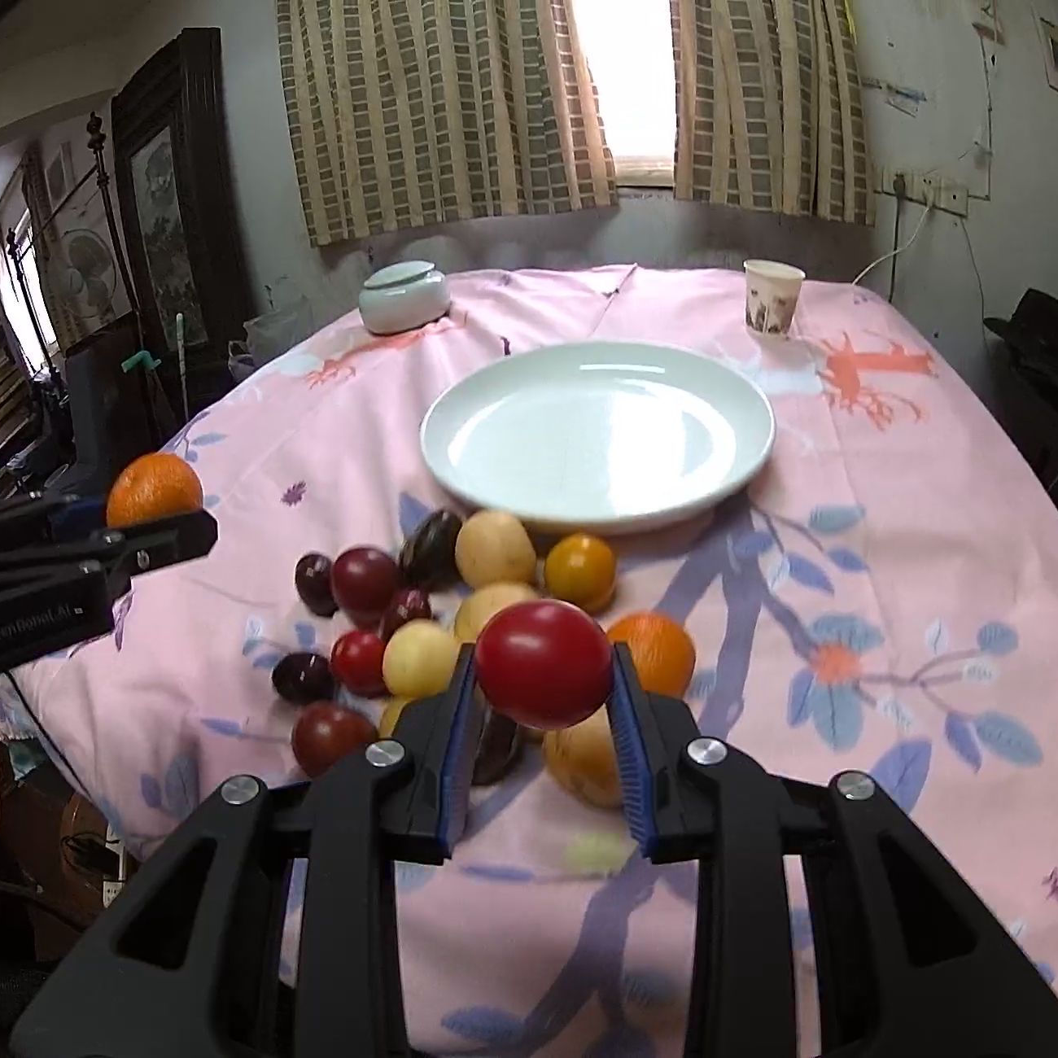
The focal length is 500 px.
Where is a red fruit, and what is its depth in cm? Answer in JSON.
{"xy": [544, 664], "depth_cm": 10.2}
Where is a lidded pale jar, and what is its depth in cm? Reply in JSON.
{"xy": [404, 298], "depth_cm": 62.5}
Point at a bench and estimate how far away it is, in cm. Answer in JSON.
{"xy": [962, 522], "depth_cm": 24.7}
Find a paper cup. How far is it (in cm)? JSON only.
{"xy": [772, 298], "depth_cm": 46.6}
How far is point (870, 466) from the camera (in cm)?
30.5
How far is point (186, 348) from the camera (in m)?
1.40
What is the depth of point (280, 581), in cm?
29.6
